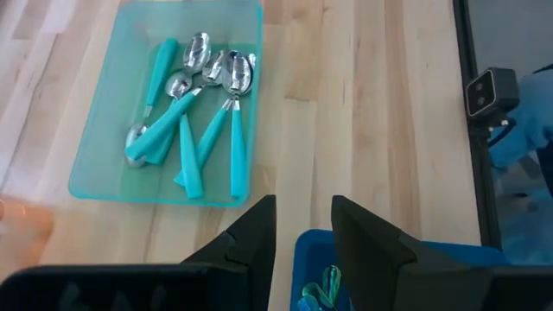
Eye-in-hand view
Check whether the distance from the camera to the point at 416,61 is below 200 millimetres. Format: JSON -> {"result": false}
Straight-line distance, the point at 130,227 to the point at 324,41? Answer in mm. Format: JSON -> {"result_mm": 352}
depth of the point at 0,150
Answer in mm. Format: JSON -> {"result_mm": 375}
If I'm looking through this camera, how far away is the point at 130,227? Answer in mm. Format: JSON -> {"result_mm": 332}
Is the point at 242,48 or the point at 144,212 the nearer one? Format: JSON -> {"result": "point at 144,212"}
How far does the camera sit from the point at 324,41? Answer in mm. Format: JSON -> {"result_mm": 393}
camera to the point at 46,161 distance pls
Answer in mm. Format: JSON -> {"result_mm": 366}
